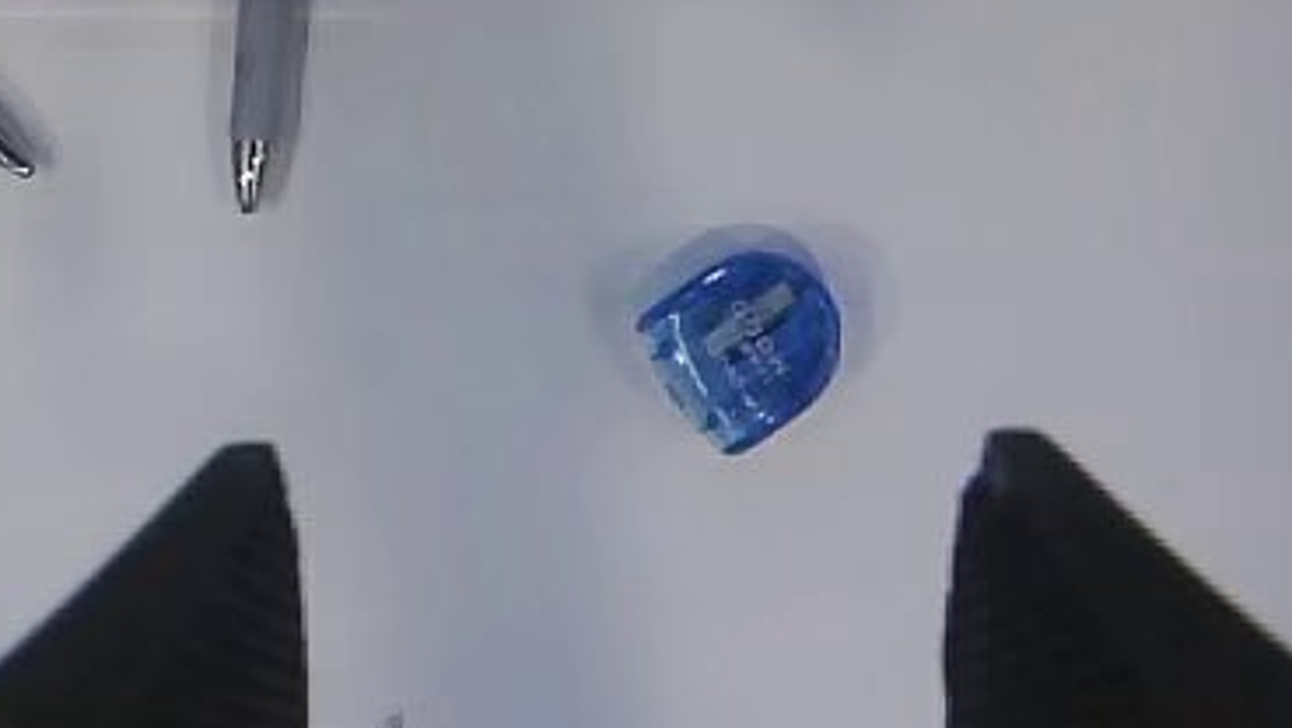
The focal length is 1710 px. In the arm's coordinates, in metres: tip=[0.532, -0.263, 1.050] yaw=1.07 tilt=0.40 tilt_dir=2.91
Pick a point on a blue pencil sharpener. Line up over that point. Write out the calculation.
Blue pencil sharpener: at (744, 348)
Spot straight below the gripper: (720, 186)
Offset right in the image ≈ 0.006 m
Offset up in the image ≈ -0.032 m
Image right, in the arm's axes = (cos(yaw), sin(yaw)) = (cos(1.07), sin(1.07)) = (0.480, 0.877)
Image up, in the arm's axes = (-sin(yaw), cos(yaw)) = (-0.877, 0.480)
Move = offset right × image right + offset up × image up = 0.006 × (0.480, 0.877) + (-0.032) × (-0.877, 0.480) = (0.031, -0.010) m
Target = tip + move = (0.532, -0.263) + (0.031, -0.010) = (0.563, -0.273) m
Distance to move = √(0.031² + (-0.010)²) = 0.033 m
Lined up to begin with (within 0.02 m)? 0.033 ≥ 0.02, so no
